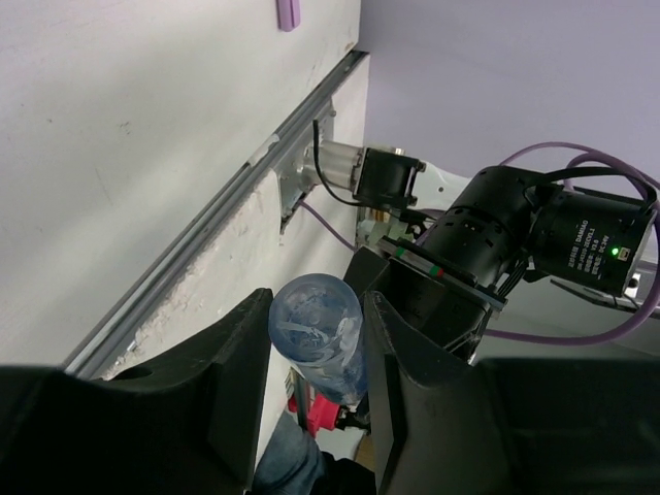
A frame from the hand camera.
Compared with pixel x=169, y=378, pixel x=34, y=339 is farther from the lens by 18 centimetres.
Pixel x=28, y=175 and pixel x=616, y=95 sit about 80 centimetres from each other.
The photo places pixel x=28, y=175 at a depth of 22 centimetres.
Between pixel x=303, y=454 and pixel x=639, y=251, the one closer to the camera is pixel x=639, y=251.
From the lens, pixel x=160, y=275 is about 35 centimetres away.
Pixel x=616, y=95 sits 66 centimetres from the camera.
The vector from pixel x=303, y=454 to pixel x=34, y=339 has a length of 80 centimetres.
